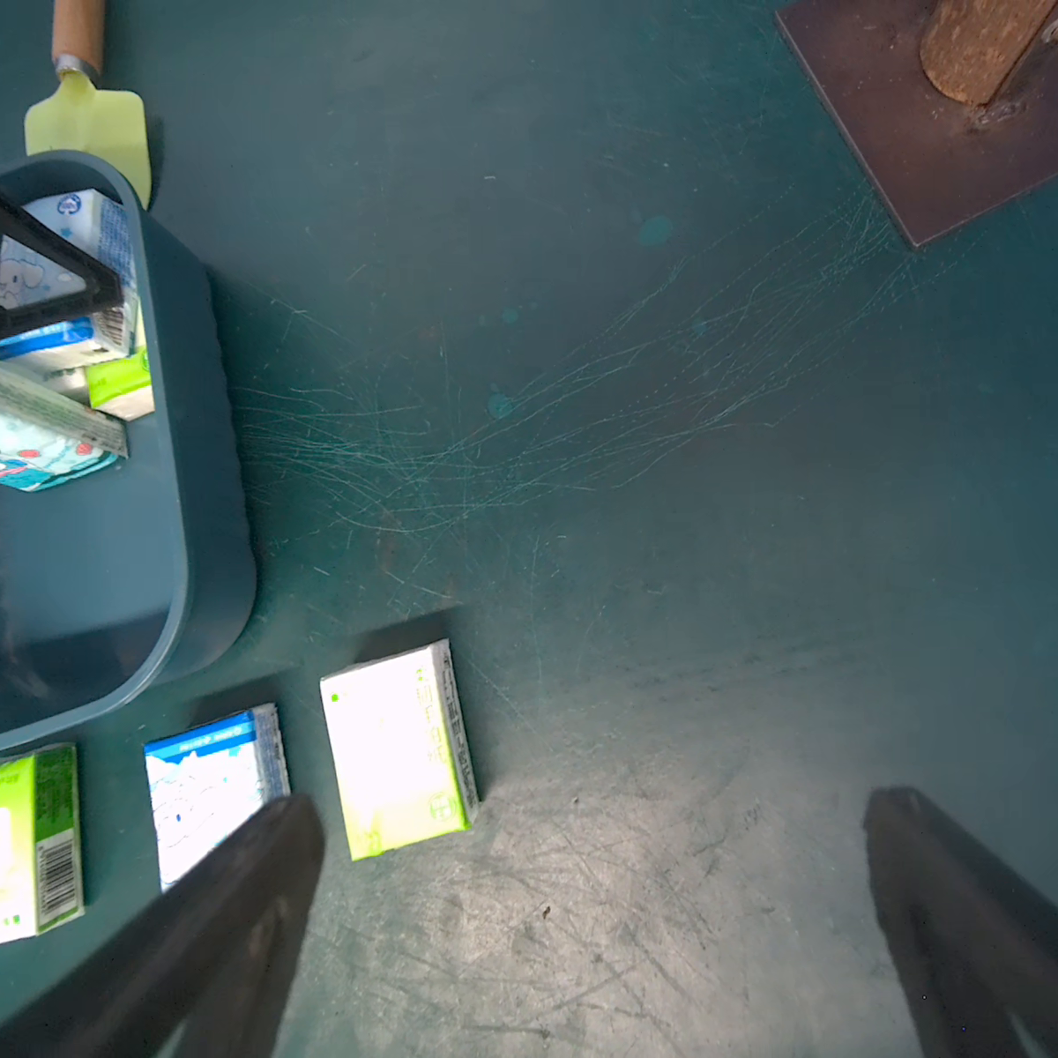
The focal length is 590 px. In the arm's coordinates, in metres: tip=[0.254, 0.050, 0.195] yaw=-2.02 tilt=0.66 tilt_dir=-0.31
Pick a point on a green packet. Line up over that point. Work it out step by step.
Green packet: at (8, 835)
Going straight down, the gripper lands at: (626, 699)
Gap right in the image ≈ -0.283 m
Gap up in the image ≈ -0.059 m
Image right, in the arm's axes = (cos(yaw), sin(yaw)) = (cos(-2.02), sin(-2.02)) = (-0.434, -0.901)
Image up, in the arm's axes = (-sin(yaw), cos(yaw)) = (0.901, -0.434)
Move = gap right × image right + gap up × image up = -0.283 × (-0.434, -0.901) + (-0.059) × (0.901, -0.434) = (0.070, 0.281) m
Goal = tip + move = (0.254, 0.050) + (0.070, 0.281) = (0.324, 0.331) m
Distance to move = √(0.070² + 0.281²) = 0.290 m
Lined up before the move (within 0.02 m)? 0.290 ≥ 0.02, so no
